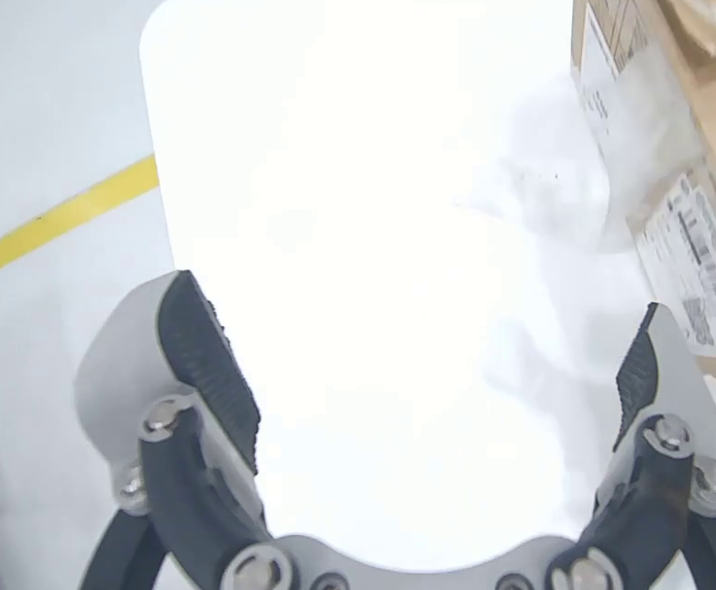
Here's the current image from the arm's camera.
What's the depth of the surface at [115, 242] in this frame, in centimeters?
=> 132.3 cm.
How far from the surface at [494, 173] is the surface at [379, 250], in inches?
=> 4.3 in.
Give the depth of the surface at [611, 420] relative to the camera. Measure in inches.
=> 11.0 in.
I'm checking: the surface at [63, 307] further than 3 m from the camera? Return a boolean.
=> False
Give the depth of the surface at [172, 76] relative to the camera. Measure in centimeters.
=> 45.8 cm.
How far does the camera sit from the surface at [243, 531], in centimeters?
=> 7.3 cm.
